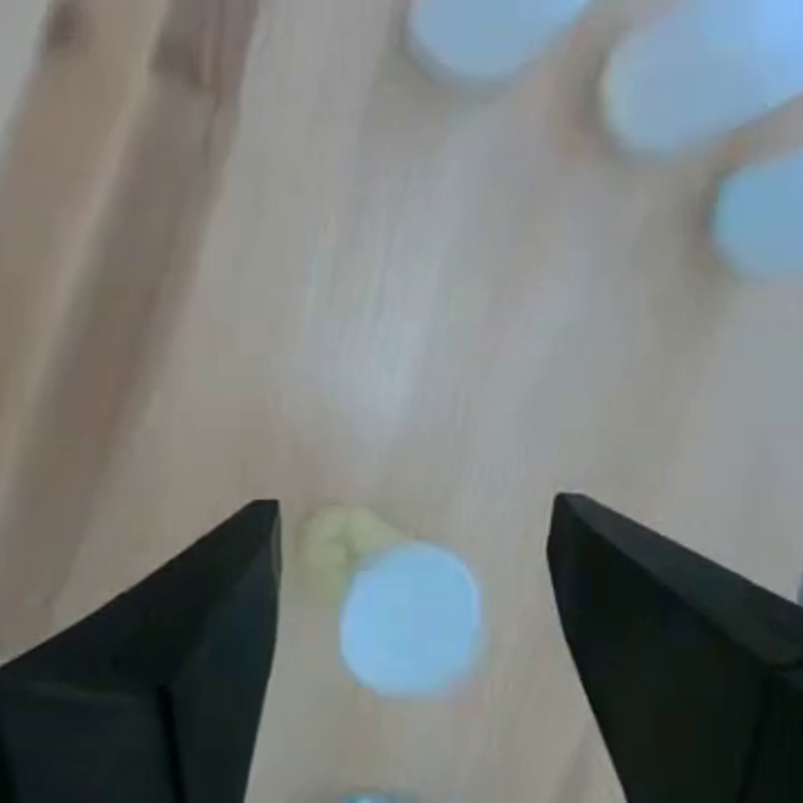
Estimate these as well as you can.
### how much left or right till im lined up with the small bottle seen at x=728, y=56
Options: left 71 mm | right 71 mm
right 71 mm

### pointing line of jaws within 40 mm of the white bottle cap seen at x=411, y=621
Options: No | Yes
Yes

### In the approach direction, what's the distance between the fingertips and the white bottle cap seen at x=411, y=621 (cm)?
0.6 cm

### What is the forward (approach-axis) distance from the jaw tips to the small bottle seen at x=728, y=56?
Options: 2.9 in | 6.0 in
2.9 in

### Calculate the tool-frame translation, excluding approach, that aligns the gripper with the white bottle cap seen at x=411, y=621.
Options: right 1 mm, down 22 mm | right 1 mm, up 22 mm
right 1 mm, down 22 mm

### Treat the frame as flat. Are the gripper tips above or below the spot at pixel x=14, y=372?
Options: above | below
below

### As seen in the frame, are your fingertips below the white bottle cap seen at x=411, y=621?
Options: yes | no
no

